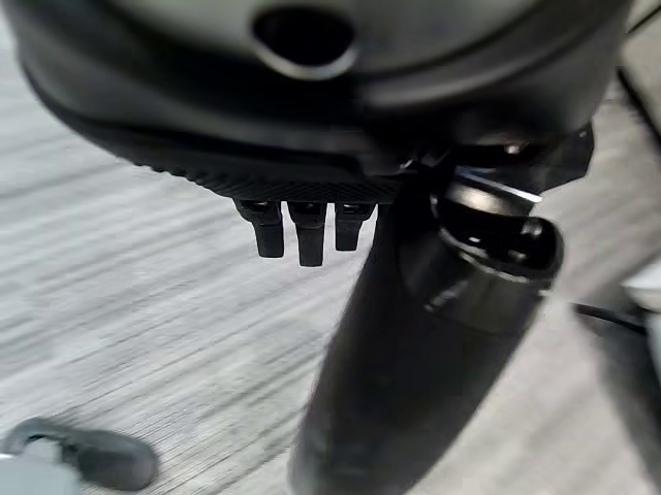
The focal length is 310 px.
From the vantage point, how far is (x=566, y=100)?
53 mm

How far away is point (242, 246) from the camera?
1.797 feet

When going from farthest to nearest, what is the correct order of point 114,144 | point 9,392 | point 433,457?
point 9,392, point 433,457, point 114,144

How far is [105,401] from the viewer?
0.457 metres

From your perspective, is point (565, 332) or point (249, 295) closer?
point (249, 295)

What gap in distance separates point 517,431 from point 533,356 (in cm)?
15.5

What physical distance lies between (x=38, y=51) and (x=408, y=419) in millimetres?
100

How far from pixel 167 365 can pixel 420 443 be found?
51.3 cm

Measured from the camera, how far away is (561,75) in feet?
0.159

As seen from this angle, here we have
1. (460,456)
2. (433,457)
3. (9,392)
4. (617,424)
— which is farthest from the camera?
(617,424)

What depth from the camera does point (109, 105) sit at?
5.0cm

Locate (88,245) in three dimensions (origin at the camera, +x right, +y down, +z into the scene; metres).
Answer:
(-0.401, -0.022, 0.488)

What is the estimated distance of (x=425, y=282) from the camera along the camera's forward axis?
0.212ft

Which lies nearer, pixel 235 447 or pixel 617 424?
pixel 235 447

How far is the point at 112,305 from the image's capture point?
48.1cm

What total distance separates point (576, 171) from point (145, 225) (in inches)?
23.04

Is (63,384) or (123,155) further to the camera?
(63,384)

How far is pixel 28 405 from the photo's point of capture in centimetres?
42.9

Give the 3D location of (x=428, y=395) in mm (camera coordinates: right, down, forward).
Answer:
(20, 33, 75)

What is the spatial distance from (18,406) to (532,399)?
878mm

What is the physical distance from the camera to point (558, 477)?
0.639 metres

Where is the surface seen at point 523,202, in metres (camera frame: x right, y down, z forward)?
(0.037, -0.012, 0.065)
